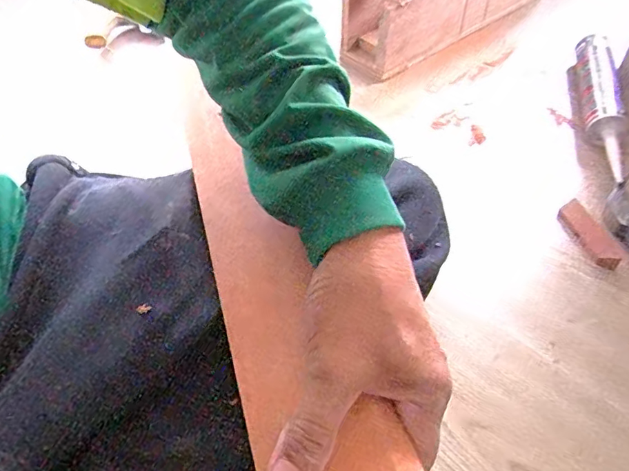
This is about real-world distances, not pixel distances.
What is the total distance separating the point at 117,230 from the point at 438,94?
56.5 cm

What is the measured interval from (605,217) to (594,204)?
30mm

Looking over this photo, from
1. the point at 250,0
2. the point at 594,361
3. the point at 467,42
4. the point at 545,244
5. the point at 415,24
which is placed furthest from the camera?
the point at 467,42

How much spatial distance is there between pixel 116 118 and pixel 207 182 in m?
0.62

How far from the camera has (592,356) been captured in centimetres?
46.3

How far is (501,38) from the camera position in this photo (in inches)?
34.88

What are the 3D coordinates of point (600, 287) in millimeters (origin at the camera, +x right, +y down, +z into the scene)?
(287, 51, 513)

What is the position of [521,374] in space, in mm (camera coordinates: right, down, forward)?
(183, 122, 455)

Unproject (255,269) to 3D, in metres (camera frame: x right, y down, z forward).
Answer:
(-0.042, 0.023, 0.337)

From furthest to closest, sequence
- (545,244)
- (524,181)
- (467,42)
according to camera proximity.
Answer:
1. (467,42)
2. (524,181)
3. (545,244)

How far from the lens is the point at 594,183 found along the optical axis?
0.60m

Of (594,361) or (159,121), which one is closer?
(594,361)

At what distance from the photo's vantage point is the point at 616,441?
1.362ft

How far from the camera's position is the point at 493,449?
0.41 meters

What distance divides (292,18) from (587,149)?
1.631 ft

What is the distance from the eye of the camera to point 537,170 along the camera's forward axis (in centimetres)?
66.9

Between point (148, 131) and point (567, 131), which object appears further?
point (148, 131)

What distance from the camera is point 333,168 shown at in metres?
0.27

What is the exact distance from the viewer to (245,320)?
32.4 centimetres

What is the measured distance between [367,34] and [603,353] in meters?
0.56

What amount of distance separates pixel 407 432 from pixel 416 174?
0.23m

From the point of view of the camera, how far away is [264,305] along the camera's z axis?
1.058 ft

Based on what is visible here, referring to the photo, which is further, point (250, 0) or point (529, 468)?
point (529, 468)
